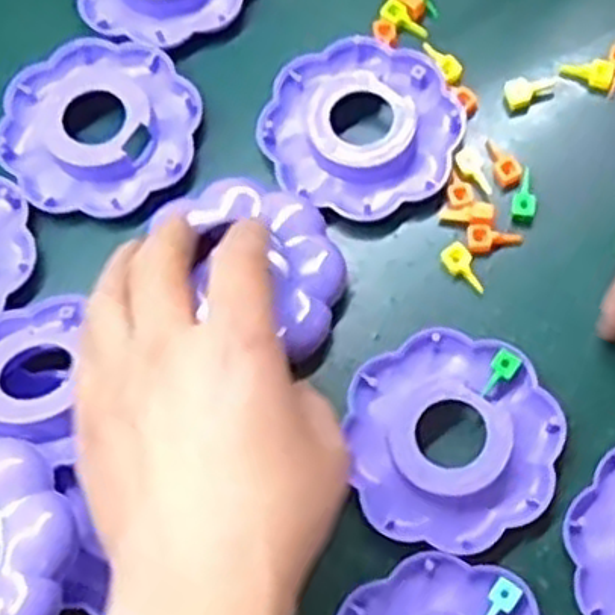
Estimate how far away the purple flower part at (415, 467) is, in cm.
37.7
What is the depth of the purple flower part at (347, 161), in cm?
42.0
